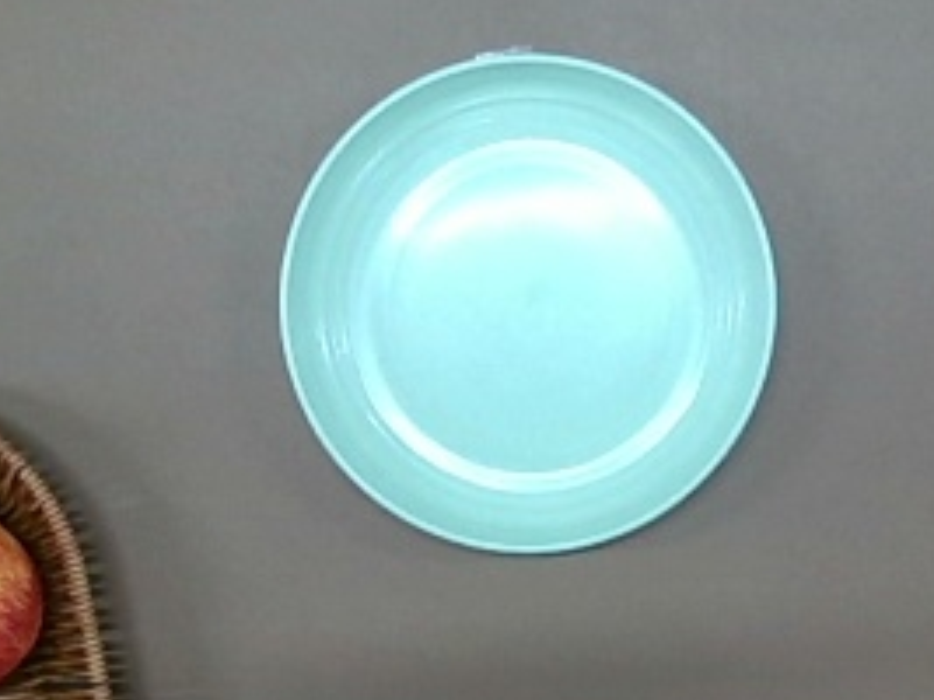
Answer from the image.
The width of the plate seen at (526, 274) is twenty centimetres.
